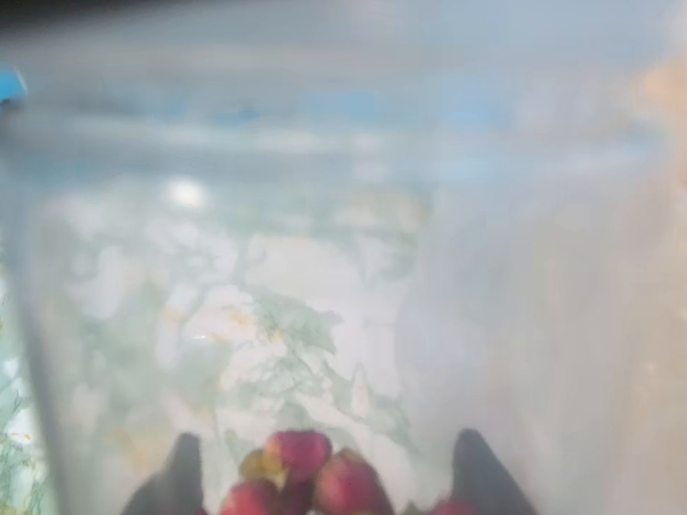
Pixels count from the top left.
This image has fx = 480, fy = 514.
Q: I need to know if point (x=325, y=324) is closer than 11 inches to the camera.
A. Yes
B. No
A: B
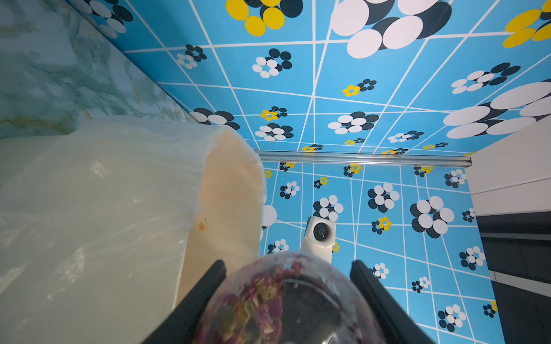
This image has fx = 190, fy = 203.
Q: I need to know if the bin located at (x=89, y=208) is closer than 8.1 inches to the camera.
A. No
B. Yes
A: B
